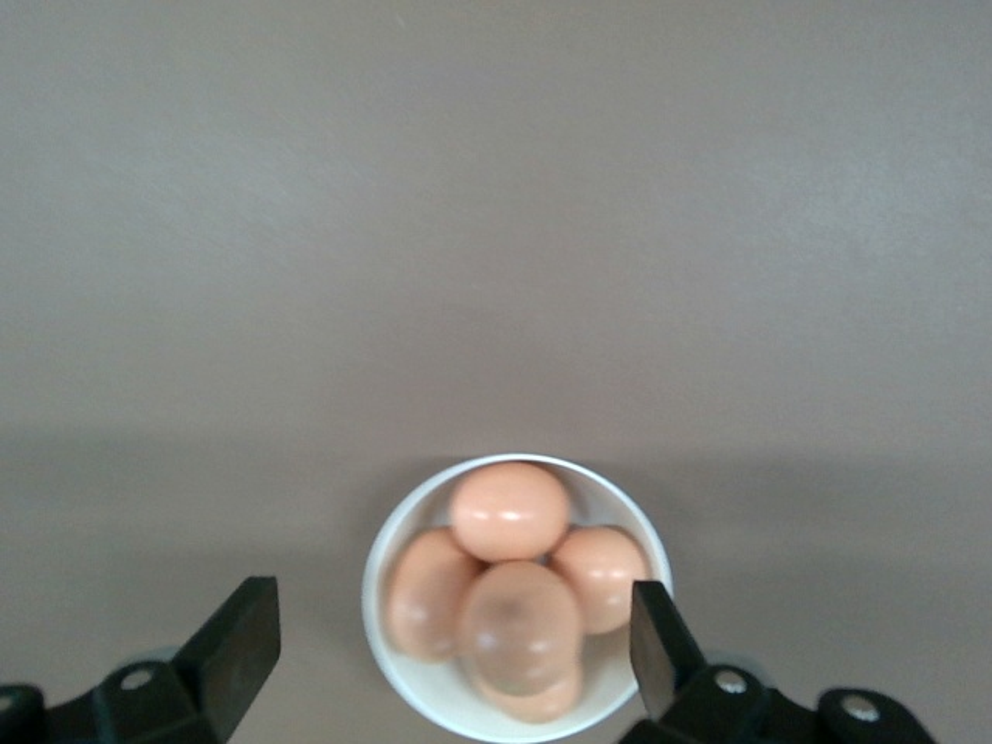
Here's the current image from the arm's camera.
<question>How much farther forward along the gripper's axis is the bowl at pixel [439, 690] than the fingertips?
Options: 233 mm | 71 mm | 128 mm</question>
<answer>71 mm</answer>
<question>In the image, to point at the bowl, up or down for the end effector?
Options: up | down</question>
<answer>down</answer>
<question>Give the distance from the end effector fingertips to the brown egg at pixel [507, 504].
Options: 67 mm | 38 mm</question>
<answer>67 mm</answer>
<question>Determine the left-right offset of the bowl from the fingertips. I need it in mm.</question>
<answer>left: 13 mm</answer>
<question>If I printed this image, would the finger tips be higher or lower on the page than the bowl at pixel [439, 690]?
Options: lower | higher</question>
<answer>higher</answer>
